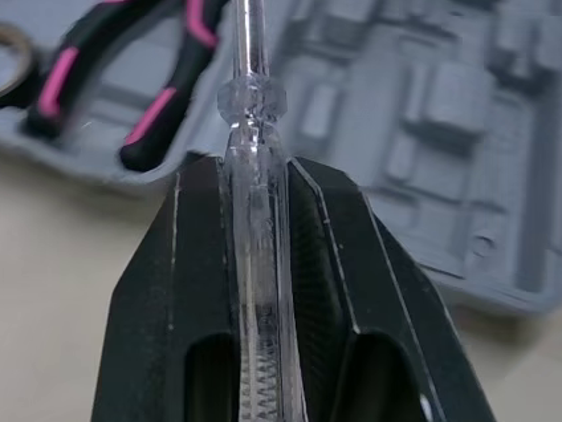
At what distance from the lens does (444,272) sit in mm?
181

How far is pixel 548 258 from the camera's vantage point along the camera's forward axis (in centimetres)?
18.1

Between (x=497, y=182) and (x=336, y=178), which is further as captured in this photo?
(x=497, y=182)

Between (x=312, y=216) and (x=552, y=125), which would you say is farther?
(x=552, y=125)

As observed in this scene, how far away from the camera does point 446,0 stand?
0.237 metres

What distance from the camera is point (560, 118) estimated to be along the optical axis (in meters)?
0.204

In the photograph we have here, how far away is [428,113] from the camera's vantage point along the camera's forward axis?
21.0 cm

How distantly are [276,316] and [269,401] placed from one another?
1.3 cm

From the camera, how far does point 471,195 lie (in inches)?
7.76

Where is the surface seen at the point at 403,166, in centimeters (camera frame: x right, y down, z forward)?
(4.6, -1.7, 20.1)

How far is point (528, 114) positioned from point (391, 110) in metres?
0.054

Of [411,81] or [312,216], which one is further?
[411,81]

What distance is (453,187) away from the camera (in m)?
0.198

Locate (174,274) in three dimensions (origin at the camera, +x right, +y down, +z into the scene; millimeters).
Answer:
(-13, 8, 62)

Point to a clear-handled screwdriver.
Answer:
(248, 86)

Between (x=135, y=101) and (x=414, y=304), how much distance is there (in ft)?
0.523

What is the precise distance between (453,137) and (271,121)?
12.4 cm

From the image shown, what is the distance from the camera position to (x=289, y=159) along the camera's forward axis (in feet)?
0.313
